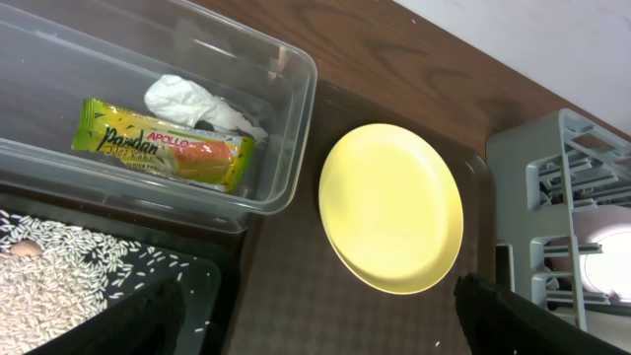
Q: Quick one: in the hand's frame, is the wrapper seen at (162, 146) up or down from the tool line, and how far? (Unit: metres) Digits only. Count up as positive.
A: -0.022
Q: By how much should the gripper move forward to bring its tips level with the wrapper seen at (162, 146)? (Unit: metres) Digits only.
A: 0.181
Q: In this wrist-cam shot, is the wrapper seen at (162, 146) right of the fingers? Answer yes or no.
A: No
